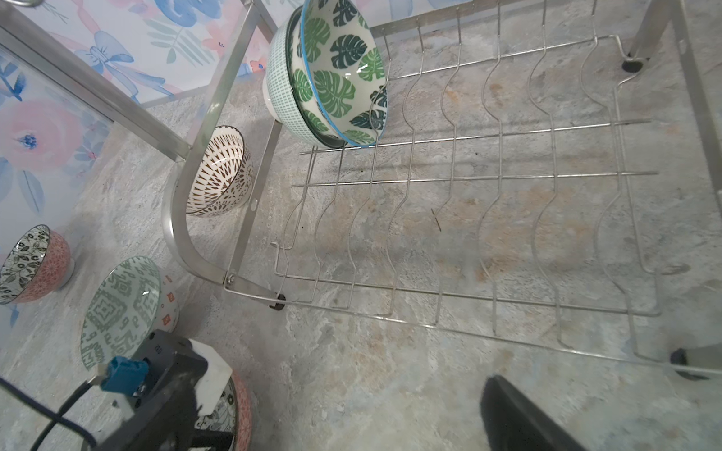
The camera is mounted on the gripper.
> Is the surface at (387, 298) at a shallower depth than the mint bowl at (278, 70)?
Nope.
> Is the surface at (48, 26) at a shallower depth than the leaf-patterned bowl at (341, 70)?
Nope.
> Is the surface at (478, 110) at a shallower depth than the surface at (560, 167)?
Nope.
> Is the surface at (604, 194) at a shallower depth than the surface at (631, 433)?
Nope.
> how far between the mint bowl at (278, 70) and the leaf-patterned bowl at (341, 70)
Approx. 9.1 cm.
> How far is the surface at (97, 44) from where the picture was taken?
Approx. 51.1 cm.
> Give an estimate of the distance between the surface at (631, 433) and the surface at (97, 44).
Approx. 83.5 cm.
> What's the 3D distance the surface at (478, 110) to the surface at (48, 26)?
Approx. 72.4 cm.
